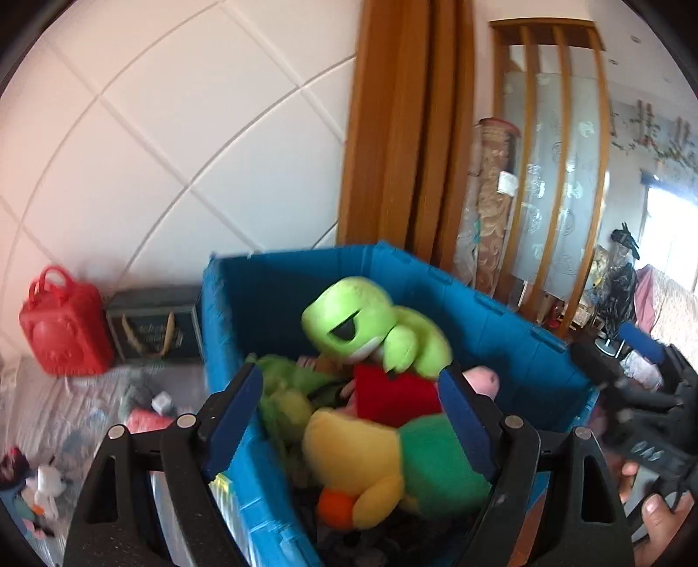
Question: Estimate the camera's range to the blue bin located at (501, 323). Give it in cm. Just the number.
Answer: 36.4

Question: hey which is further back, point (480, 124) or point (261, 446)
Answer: point (480, 124)

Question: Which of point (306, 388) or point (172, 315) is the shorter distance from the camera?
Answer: point (306, 388)

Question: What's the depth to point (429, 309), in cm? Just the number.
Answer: 49.9

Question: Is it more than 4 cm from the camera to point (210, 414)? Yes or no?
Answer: Yes

